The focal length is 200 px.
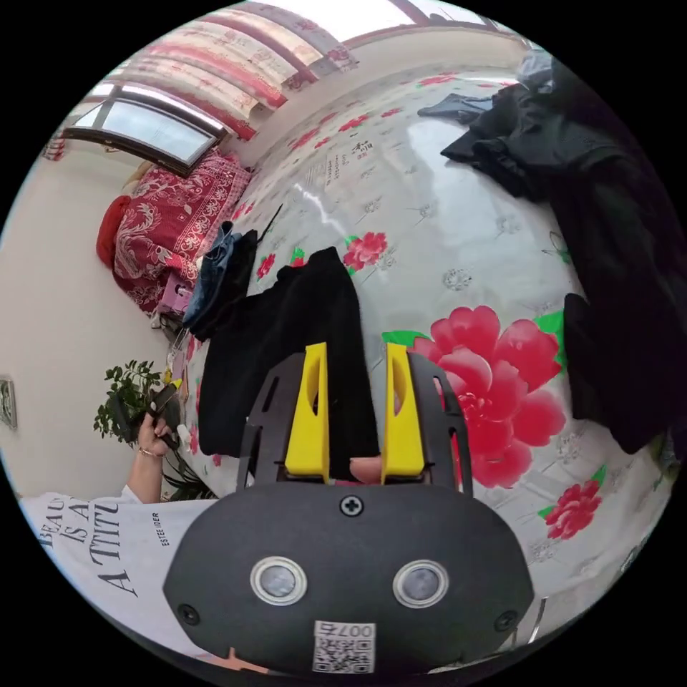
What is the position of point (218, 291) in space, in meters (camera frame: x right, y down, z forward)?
(-0.429, -0.202, 0.591)

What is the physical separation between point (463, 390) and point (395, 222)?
29.7 cm

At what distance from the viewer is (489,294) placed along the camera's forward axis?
20.6cm

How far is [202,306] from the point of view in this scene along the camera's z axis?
0.627m

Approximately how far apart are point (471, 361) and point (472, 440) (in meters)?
0.092

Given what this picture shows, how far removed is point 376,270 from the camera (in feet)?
1.029

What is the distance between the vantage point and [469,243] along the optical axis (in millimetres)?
230

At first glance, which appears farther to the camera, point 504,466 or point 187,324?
point 187,324

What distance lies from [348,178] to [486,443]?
640mm

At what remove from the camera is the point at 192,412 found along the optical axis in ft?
2.417

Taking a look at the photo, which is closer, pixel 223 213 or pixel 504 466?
pixel 504 466

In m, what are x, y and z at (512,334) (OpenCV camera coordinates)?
(0.195, -0.019, 0.184)

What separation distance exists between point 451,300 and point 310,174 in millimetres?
728

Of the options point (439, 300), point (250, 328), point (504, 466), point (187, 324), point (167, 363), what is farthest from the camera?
point (167, 363)

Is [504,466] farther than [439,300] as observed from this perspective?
No

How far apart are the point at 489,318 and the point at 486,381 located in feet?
0.245

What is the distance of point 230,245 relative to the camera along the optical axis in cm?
57.4

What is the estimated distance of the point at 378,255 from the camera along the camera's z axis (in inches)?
12.46

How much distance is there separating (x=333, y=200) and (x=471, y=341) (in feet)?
1.573

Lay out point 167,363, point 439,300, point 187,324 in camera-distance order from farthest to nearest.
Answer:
point 167,363 → point 187,324 → point 439,300

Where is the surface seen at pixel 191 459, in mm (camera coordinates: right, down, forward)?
(-722, 515, 699)

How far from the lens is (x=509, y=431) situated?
166 millimetres

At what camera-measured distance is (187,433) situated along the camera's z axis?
725 mm
